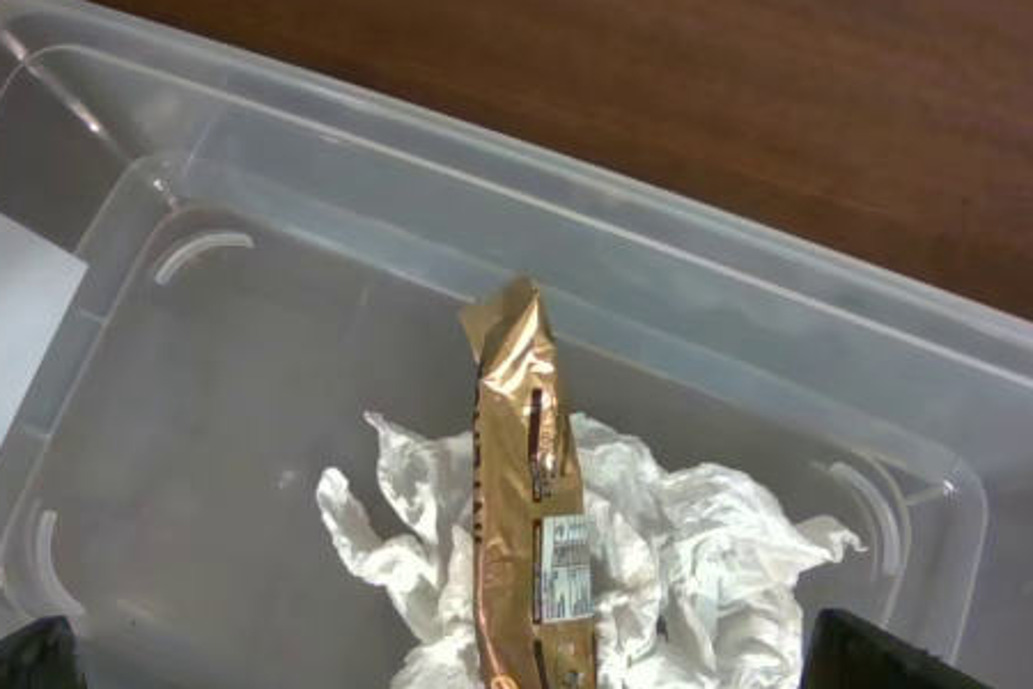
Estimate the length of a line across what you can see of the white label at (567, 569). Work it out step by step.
Physical size ~ 2.9 cm
Endpoints: (567, 517), (567, 618)
Size in the image = 618 - 517 = 101 px
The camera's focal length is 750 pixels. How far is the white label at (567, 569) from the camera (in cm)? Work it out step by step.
Depth = focal length * physical size / size in the image = 750 * 2.9 / 101 = 21.5 cm
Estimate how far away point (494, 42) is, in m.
0.294
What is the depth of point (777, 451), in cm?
25.0
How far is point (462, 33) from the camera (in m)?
0.296
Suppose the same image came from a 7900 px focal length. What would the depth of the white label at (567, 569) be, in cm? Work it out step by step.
Depth = focal length * physical size / size in the image = 7900 * 2.9 / 101 = 226.8 cm
